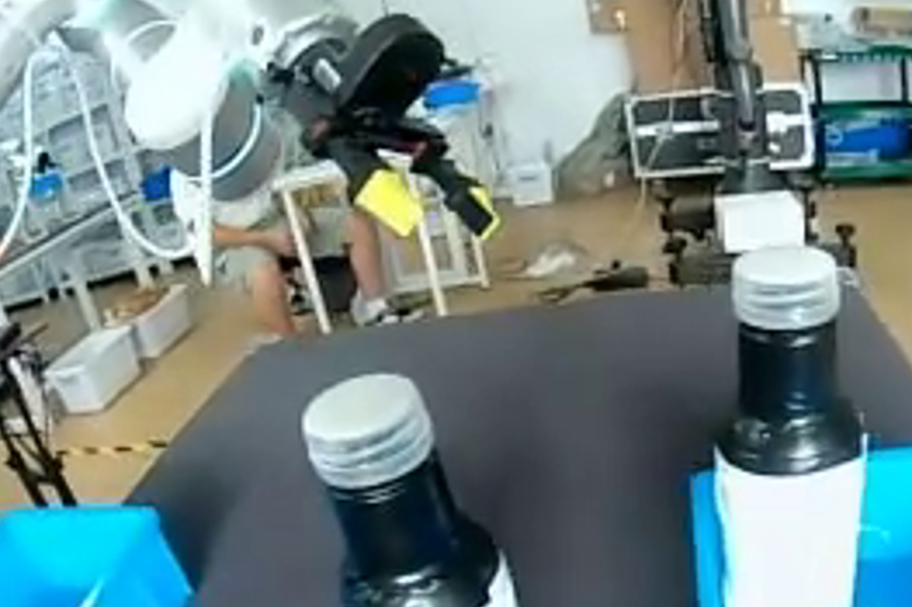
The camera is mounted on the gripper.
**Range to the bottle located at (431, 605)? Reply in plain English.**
The estimated depth of the bottle located at (431, 605) from the camera is 238 millimeters.

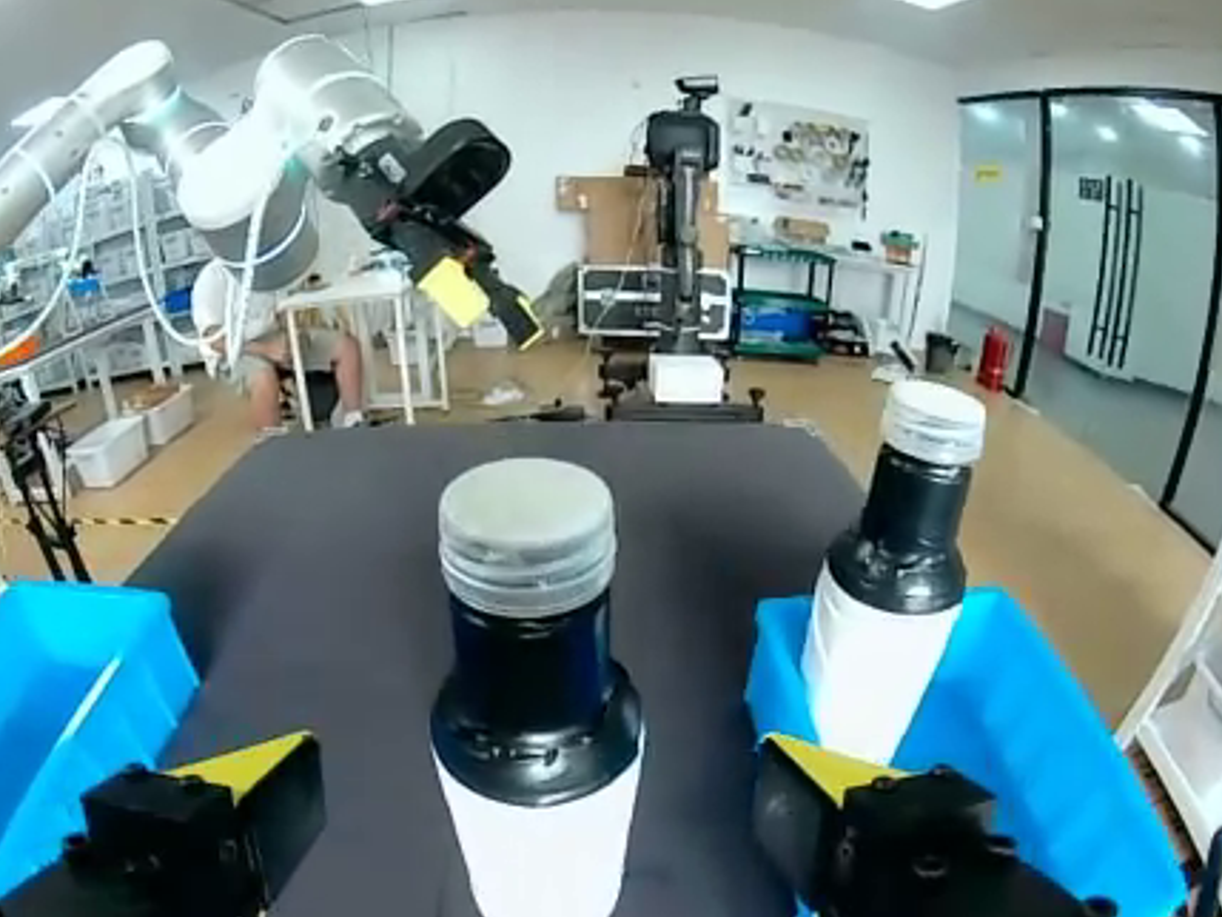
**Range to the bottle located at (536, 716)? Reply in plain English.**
The estimated depth of the bottle located at (536, 716) from the camera is 144 millimeters.

